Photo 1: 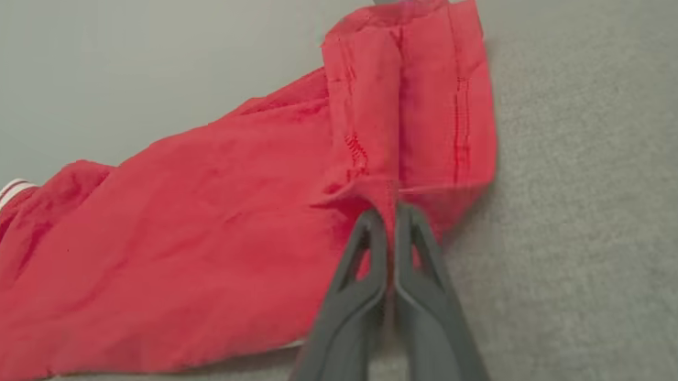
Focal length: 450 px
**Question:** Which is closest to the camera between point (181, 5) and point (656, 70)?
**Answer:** Point (656, 70).

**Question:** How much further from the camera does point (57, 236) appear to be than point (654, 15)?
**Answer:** Roughly 3.1 in.

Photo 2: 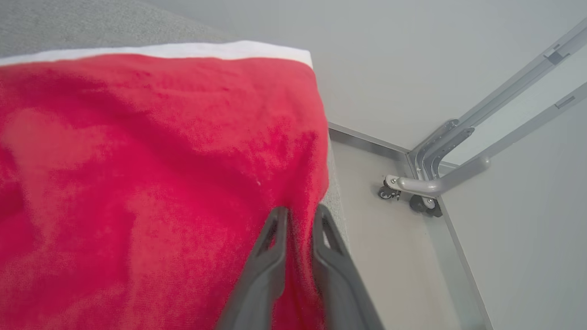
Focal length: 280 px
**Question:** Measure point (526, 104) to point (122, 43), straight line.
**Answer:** Roughly 33.3 in.

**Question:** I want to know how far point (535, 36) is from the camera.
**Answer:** Roughly 24.0 in.

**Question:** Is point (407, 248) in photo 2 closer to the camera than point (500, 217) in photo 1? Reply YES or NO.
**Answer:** NO.

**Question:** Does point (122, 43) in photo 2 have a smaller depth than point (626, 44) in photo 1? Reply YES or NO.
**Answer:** NO.

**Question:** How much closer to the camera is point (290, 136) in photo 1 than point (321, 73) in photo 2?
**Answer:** 18.2 in.

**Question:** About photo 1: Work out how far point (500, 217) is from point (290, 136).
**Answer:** Roughly 4.2 in.

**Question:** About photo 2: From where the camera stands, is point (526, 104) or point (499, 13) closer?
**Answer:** Point (499, 13).

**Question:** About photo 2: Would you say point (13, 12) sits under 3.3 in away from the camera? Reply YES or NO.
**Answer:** NO.

